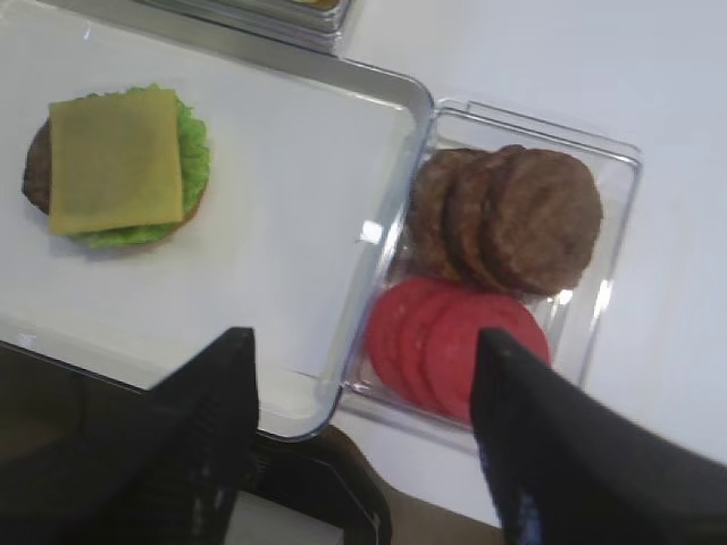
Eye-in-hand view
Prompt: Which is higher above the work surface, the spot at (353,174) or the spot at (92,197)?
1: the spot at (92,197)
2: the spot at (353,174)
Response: 1

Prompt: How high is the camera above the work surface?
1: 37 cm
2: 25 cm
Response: 1

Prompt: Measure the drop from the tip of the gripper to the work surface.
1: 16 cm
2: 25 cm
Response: 2

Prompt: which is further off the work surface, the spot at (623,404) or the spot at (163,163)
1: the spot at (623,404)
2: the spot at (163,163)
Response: 2

